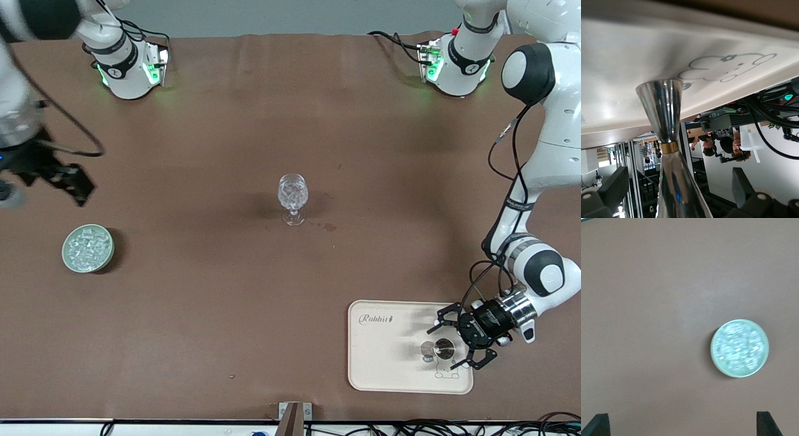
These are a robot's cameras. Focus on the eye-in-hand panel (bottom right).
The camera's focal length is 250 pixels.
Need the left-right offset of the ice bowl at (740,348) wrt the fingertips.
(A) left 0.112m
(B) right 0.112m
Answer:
B
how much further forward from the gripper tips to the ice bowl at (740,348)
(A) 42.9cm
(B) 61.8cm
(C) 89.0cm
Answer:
A
